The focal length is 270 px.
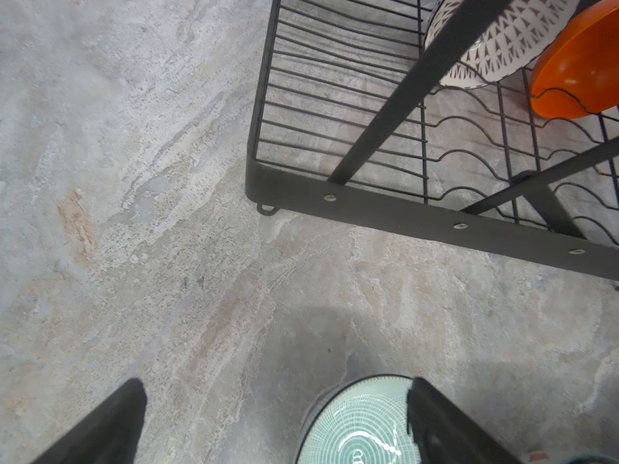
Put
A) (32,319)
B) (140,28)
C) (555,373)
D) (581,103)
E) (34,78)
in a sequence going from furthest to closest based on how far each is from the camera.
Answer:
(581,103), (555,373), (140,28), (34,78), (32,319)

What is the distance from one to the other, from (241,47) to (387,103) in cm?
21.6

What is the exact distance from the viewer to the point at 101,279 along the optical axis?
0.178m

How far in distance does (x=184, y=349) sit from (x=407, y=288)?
0.186 meters

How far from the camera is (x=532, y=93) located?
320 millimetres

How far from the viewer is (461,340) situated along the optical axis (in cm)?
24.7

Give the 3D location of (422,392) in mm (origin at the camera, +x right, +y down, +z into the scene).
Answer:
(35, 47, 90)

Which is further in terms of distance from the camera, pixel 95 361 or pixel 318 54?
pixel 318 54

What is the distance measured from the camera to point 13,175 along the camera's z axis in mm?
178

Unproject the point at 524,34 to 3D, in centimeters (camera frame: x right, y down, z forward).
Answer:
(20.2, -17.6, 29.0)

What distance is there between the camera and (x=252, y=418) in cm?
18.4

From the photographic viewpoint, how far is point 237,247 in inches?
8.36

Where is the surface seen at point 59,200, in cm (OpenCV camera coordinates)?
(-18.8, -2.2, 18.3)

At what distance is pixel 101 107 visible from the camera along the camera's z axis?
0.211m

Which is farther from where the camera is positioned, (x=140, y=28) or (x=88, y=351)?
(x=140, y=28)

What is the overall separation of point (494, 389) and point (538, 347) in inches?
2.43

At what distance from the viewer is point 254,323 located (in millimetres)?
201

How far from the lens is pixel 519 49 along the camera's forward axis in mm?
295

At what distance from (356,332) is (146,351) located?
0.513ft

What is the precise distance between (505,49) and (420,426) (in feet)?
1.151

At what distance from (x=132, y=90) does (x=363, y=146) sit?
212 millimetres

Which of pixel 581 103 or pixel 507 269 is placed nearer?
pixel 507 269

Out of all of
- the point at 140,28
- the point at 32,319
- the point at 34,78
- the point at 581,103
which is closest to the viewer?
the point at 32,319
